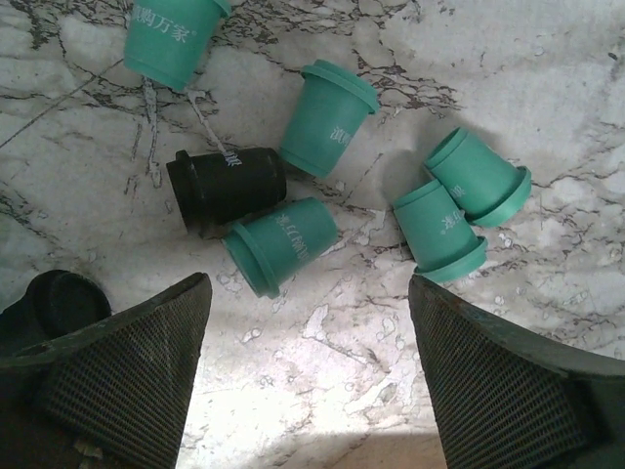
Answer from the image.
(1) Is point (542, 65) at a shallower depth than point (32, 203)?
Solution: No
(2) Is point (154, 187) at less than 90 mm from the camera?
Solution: No
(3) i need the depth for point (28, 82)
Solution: Approximately 154 mm.
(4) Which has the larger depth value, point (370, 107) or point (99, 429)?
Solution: Farther: point (370, 107)
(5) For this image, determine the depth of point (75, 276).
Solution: Somewhere near 153 mm.
